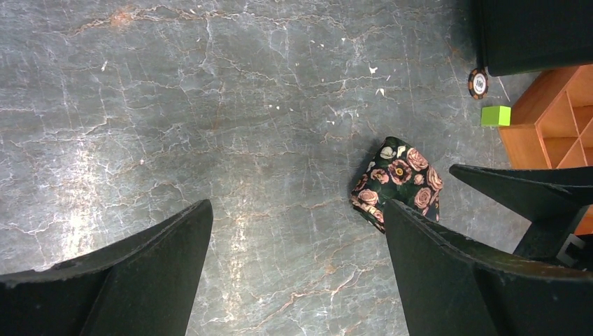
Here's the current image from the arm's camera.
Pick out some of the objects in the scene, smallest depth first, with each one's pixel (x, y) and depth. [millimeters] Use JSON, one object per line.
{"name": "floral fabric pouch", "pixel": [398, 171], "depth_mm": 284}
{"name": "green block", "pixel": [500, 115], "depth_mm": 389}
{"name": "black poker chip", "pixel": [477, 84], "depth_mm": 396}
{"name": "orange wooden compartment box", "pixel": [551, 127], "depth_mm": 458}

